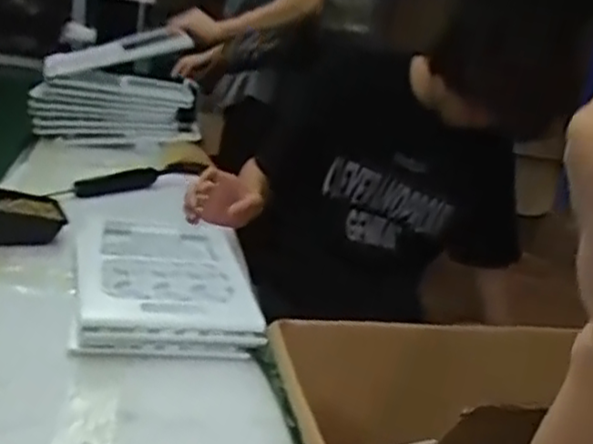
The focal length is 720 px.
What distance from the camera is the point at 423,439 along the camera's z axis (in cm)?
117.2

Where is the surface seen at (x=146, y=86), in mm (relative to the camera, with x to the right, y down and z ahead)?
(-465, -418, 2198)

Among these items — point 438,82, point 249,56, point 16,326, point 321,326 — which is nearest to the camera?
point 16,326

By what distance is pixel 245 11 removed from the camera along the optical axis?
2.377 meters

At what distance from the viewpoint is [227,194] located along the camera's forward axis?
1.264 metres

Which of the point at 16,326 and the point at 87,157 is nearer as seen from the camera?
the point at 16,326

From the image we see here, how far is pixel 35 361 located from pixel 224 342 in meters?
0.205

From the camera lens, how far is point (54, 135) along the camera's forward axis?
2.004 meters

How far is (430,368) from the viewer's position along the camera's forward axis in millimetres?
1131

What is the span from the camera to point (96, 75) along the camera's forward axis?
2.085m

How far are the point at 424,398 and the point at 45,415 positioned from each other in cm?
66.2

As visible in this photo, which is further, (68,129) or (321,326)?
(68,129)

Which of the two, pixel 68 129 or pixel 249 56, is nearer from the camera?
pixel 68 129

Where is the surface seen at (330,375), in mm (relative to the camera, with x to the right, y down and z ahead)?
(52, 239, 1118)

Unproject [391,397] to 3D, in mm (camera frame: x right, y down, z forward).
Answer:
(150, 279, 1143)

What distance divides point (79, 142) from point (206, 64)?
2.181 ft

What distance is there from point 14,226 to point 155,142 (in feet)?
3.527

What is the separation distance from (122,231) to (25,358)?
385 millimetres

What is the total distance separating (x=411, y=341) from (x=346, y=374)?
0.114 metres

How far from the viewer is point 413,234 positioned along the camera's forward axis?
1.743m

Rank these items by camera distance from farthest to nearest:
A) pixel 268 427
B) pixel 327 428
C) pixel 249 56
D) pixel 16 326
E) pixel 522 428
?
pixel 249 56 → pixel 327 428 → pixel 16 326 → pixel 268 427 → pixel 522 428

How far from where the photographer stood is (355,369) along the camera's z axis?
43.94 inches

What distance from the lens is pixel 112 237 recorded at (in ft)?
3.583
